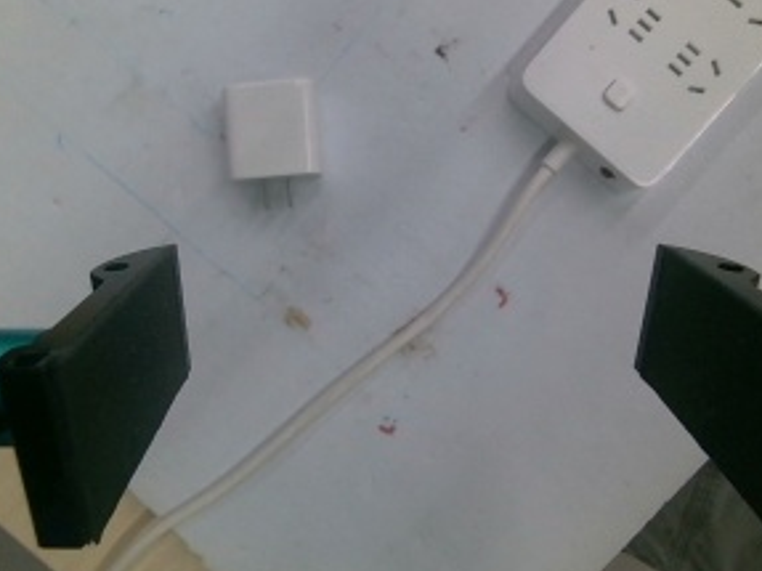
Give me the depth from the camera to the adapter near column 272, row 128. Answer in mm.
Roughly 293 mm.
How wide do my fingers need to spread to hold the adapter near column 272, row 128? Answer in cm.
Looks like 4.6 cm.
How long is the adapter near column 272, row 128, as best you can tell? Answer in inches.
I'd guess 2.6 in.
